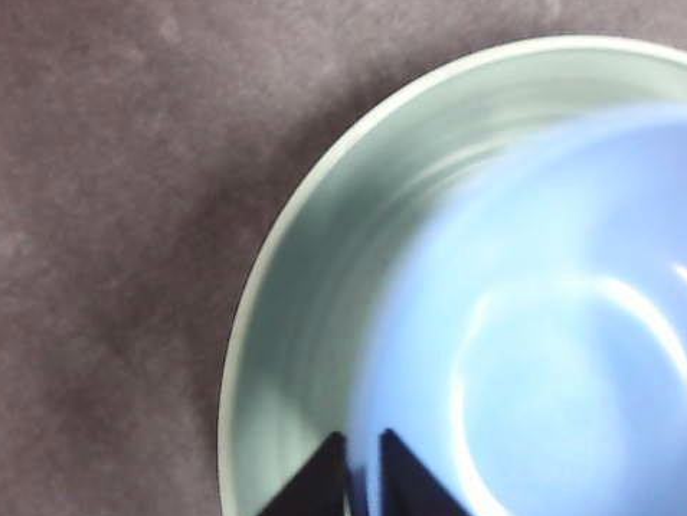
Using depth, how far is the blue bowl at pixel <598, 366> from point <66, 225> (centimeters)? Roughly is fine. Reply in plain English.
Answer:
Straight-line distance, the blue bowl at pixel <598, 366> to point <66, 225>: 14 centimeters.
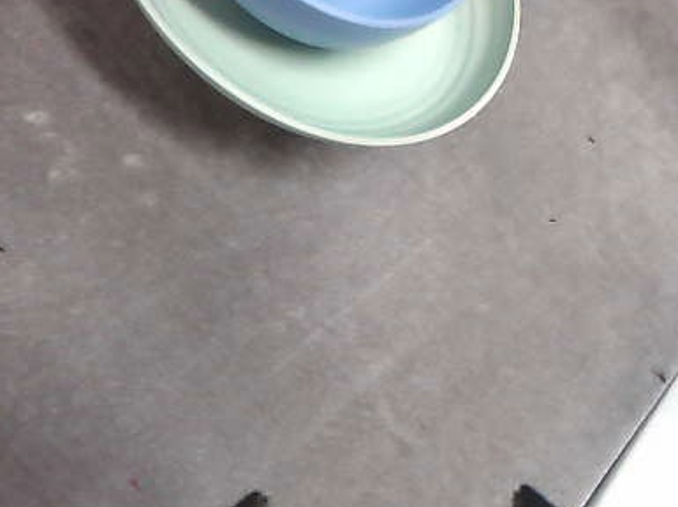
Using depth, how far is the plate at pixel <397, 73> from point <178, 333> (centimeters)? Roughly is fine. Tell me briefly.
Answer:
Straight-line distance, the plate at pixel <397, 73> to point <178, 333>: 19 centimeters.
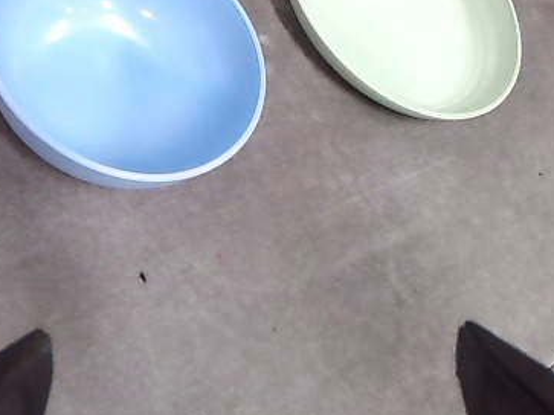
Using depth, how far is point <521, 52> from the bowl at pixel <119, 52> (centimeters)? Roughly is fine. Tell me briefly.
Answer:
Straight-line distance, point <521, 52> to the bowl at pixel <119, 52>: 34 centimeters.
